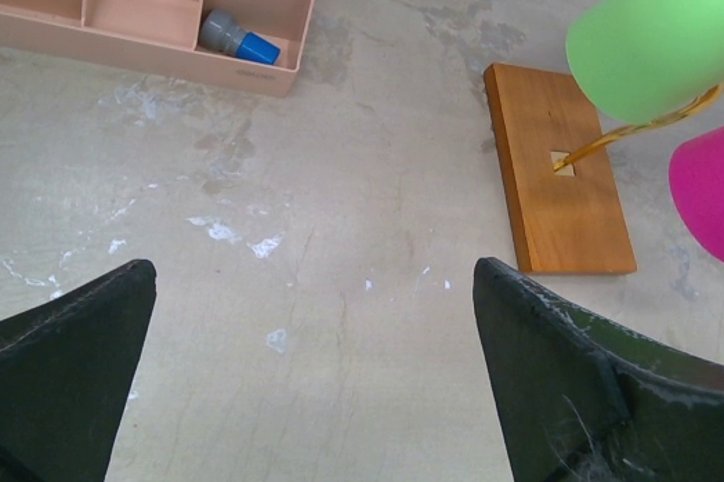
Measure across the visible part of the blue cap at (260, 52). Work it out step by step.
Actual span: about 3.2 cm
Edge pixels: (241, 43), (275, 60)
Apparent span = sqrt((275 - 241)^2 + (60 - 43)^2) = 38 px
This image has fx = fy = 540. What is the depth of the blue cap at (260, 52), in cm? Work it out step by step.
Depth = focal length * actual span / apparent span = 540 * 3.2 / 38 = 45.5 cm
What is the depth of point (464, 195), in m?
0.49
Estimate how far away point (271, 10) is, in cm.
45.2
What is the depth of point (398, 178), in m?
0.48
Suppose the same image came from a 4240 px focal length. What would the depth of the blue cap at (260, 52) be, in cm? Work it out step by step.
Depth = focal length * actual span / apparent span = 4240 * 3.2 / 38 = 357.1 cm
